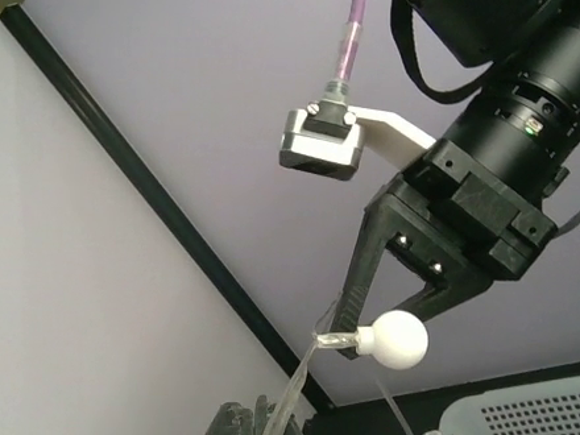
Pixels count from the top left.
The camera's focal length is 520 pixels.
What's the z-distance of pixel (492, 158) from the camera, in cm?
25.3 centimetres.

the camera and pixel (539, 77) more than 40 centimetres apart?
No.

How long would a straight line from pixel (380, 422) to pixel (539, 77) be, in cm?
81.8 centimetres.

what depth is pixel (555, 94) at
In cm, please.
25.4 centimetres.

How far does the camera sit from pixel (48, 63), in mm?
862 millimetres.

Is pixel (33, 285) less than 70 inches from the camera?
Yes.

